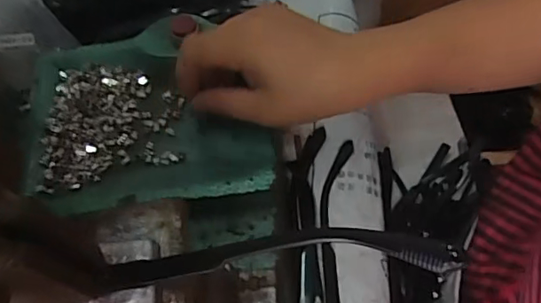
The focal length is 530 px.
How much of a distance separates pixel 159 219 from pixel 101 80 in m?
0.268

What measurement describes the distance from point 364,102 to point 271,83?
0.067m

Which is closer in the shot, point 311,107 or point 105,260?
point 105,260

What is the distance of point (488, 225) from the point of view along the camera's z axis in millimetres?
522

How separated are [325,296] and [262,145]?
124 millimetres

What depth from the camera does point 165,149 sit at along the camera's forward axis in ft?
1.408

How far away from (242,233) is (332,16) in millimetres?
271

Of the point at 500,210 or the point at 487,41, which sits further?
the point at 500,210

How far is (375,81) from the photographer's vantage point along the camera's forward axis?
36.0cm

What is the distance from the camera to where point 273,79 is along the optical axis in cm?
35.6

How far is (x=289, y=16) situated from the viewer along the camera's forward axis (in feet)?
1.247

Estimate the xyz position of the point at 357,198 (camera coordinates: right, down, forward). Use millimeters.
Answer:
(74, 40, 452)

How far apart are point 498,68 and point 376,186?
0.138m

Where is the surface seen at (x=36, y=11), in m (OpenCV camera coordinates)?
(-0.227, -0.136, 0.518)

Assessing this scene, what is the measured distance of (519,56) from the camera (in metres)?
0.386

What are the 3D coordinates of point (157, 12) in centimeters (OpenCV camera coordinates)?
(-11.7, -14.4, 55.4)

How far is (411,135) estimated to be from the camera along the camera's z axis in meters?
0.746

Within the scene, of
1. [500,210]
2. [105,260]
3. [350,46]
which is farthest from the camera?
[500,210]

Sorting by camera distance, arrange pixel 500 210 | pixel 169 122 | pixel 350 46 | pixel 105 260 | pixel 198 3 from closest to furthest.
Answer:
pixel 105 260 < pixel 350 46 < pixel 169 122 < pixel 500 210 < pixel 198 3

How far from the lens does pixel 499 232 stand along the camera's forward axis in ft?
1.665

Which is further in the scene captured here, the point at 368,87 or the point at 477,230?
the point at 477,230

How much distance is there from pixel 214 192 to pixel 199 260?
170mm

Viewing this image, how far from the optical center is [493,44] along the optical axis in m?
0.379
